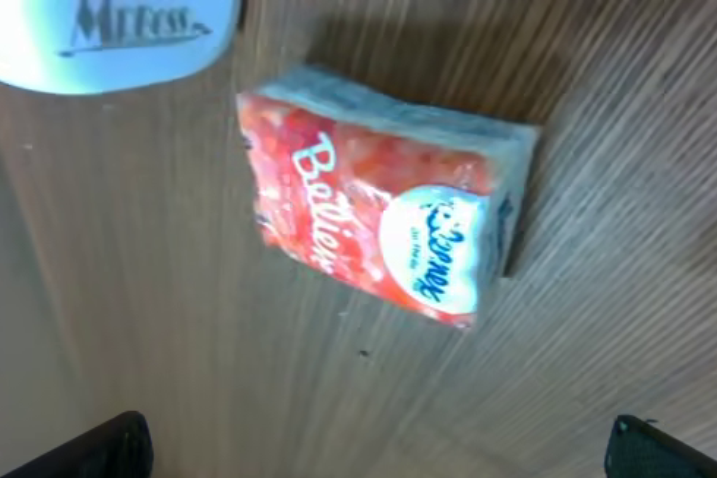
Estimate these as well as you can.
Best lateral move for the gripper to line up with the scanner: left.
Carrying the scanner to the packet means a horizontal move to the right in the frame.
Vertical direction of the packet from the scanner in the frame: down
